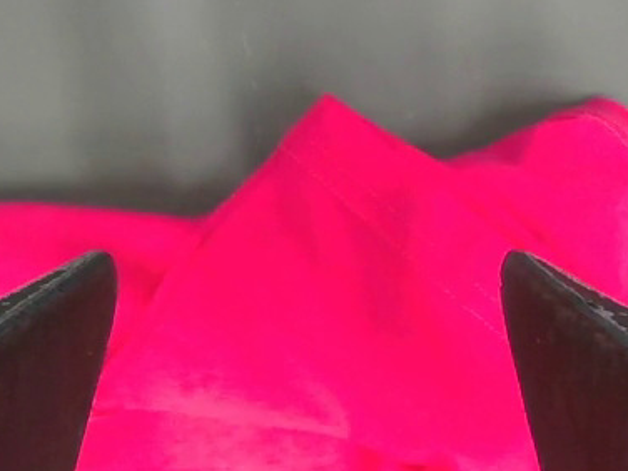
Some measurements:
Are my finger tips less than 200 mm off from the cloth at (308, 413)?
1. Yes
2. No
1
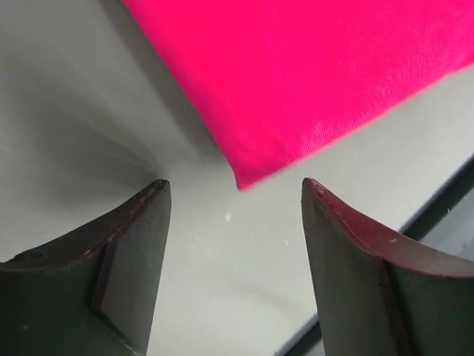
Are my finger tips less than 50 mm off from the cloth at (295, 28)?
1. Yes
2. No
2
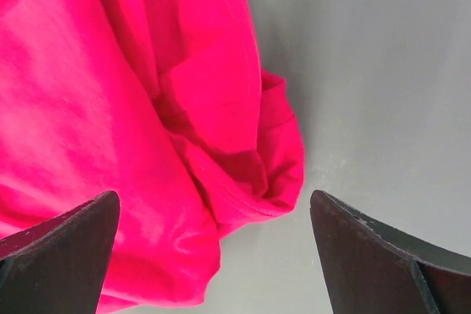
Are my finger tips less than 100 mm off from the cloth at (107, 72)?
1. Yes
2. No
1
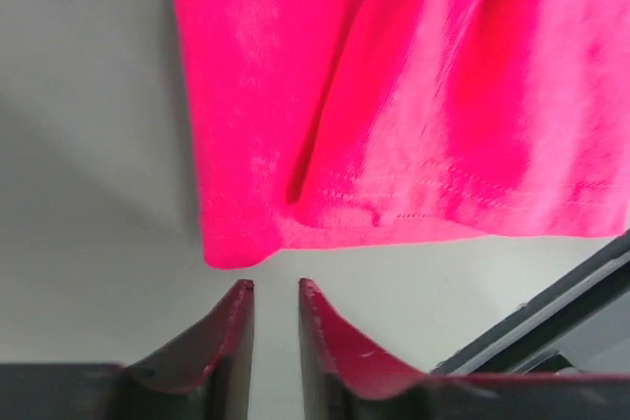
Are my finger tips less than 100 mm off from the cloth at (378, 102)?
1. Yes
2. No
1
